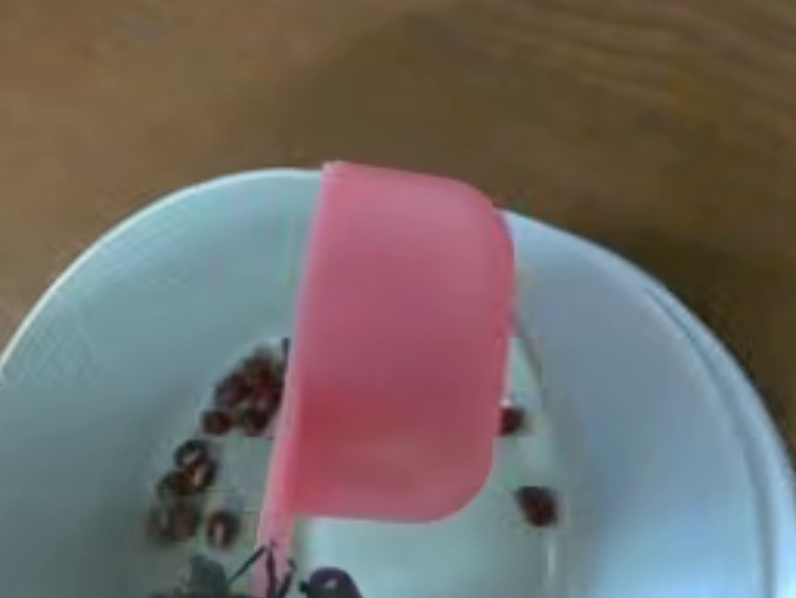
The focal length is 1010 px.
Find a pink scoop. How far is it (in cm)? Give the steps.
Position in the image: (407, 271)
Opposite edges: (371, 518), (428, 179)
Size in pixels = √((428 − 371)² + (518 − 179)²) = 344 px
Actual size ≈ 3.9 cm
Depth = focal length × actual size ÷ size in pixels = 1010 × 3.9 ÷ 344 = 11.5 cm
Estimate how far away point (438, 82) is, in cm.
27.5
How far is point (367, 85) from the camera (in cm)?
28.8
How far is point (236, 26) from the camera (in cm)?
32.4
